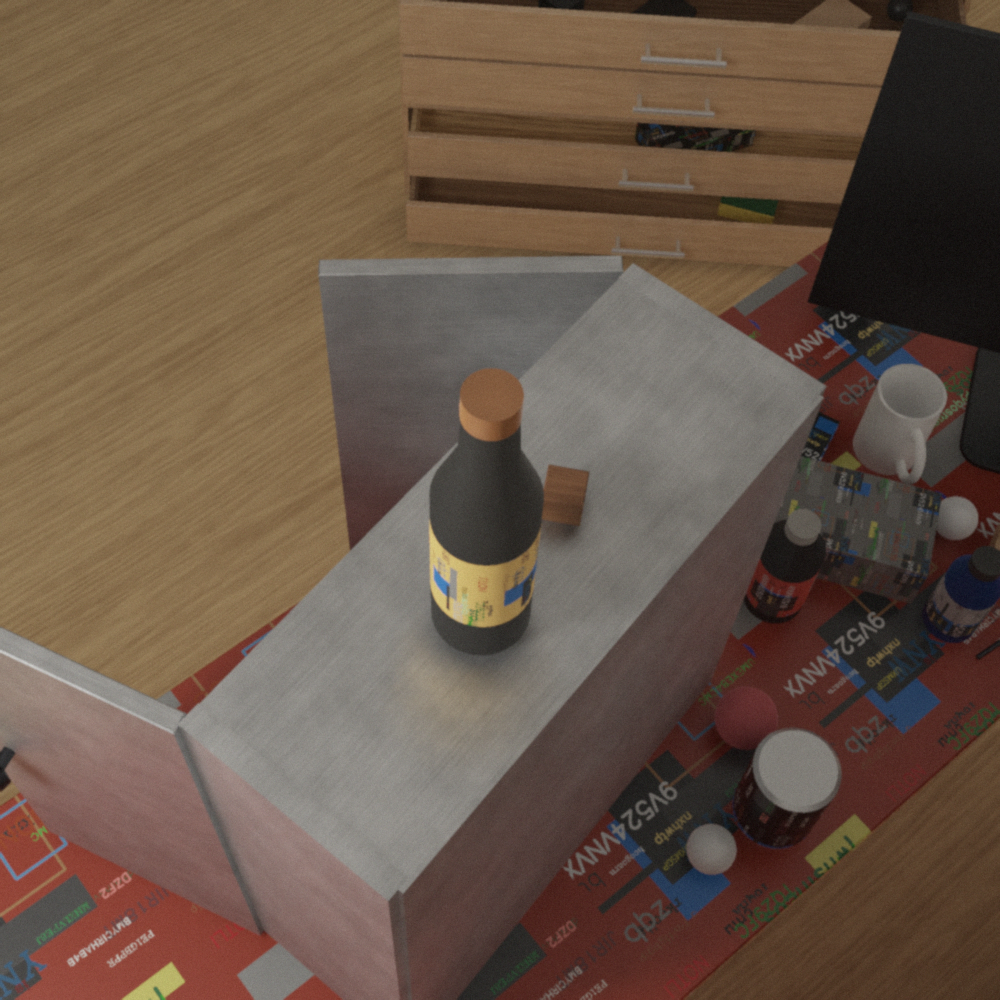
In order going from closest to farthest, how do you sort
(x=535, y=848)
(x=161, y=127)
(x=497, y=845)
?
(x=497, y=845)
(x=535, y=848)
(x=161, y=127)

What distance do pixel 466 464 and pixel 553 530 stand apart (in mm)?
205

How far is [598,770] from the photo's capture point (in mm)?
1135

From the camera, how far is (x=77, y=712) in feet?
2.98

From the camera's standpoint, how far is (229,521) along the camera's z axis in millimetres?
2337

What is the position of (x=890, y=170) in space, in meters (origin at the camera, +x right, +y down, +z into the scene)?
(0.349, -0.294, 1.326)

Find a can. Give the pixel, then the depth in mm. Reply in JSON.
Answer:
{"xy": [786, 787], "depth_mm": 1226}

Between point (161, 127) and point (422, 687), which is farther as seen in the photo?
point (161, 127)

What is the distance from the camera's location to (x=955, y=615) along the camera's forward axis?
1375 mm

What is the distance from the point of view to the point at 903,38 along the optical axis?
120.4 centimetres

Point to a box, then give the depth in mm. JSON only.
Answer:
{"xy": [867, 527], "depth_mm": 1409}

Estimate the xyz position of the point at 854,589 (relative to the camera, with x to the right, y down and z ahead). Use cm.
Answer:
(34.5, 8.7, 144.4)

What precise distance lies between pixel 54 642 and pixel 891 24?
62.73 inches

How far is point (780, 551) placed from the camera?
133.1cm

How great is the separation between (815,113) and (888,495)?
42.13 inches

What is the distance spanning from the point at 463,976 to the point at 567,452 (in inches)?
19.04

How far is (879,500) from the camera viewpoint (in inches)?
56.08

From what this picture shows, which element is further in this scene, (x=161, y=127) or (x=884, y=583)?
(x=161, y=127)

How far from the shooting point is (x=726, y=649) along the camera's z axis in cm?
140.8
